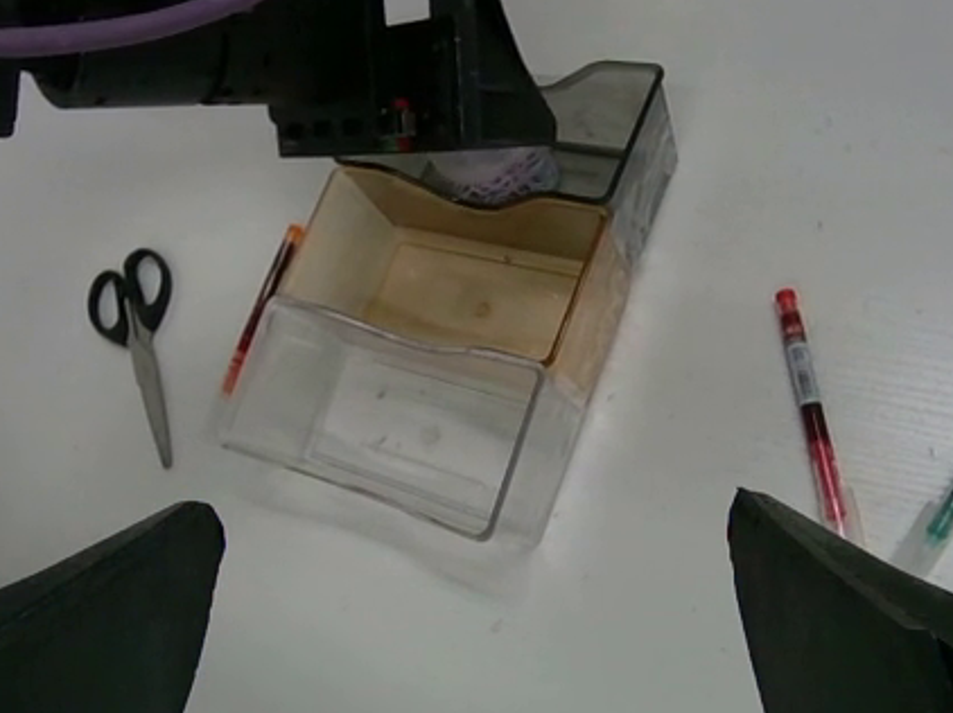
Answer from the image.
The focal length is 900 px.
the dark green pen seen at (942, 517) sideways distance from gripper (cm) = 18.7 right
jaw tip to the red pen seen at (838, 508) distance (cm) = 27.5
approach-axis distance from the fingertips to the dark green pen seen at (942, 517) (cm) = 11.6
